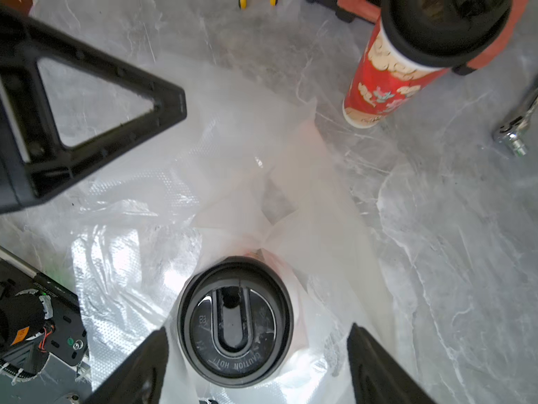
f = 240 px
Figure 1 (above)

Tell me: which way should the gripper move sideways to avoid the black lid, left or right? Left
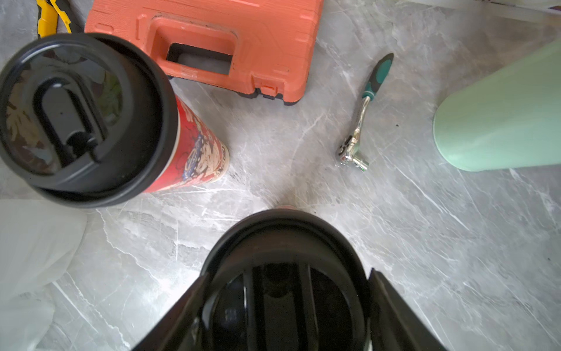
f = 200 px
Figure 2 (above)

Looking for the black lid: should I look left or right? Left
